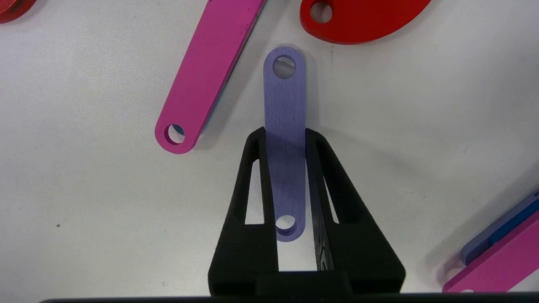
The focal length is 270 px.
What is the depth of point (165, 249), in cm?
15.2
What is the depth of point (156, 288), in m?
0.159
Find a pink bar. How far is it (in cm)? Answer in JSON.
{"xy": [210, 71], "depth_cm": 11.6}
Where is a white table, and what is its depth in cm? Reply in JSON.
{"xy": [84, 210], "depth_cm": 15.1}
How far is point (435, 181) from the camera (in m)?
0.129
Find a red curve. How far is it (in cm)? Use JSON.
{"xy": [361, 20], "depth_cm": 10.9}
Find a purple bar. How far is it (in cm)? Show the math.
Position in the image: (285, 126)
Edge pixels: (284, 46), (284, 241)
Span in the image = 241 - 46 = 195 px
Actual span ≈ 8.8 cm
Distance = focal length * actual span / span in the image = 270 * 8.8 / 195 = 12.2 cm
